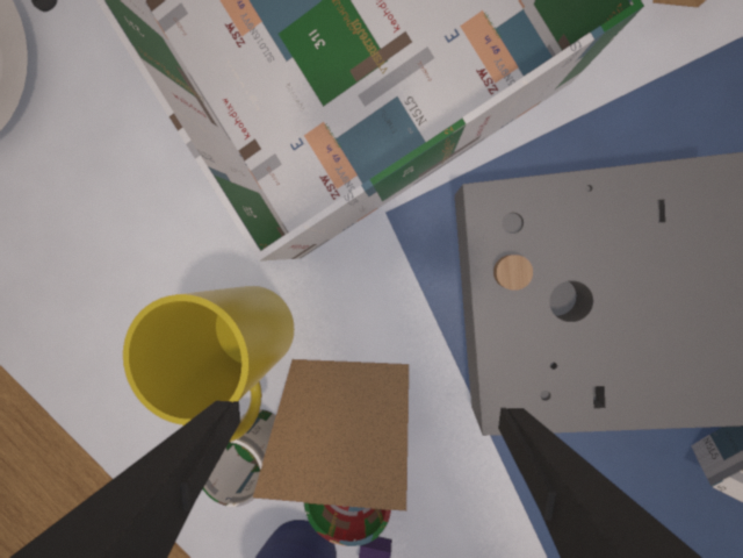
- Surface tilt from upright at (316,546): 7°
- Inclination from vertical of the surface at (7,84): 72°
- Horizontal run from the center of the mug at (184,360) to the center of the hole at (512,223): 23.8 centimeters
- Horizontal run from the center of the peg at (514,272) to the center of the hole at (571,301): 4.8 centimeters
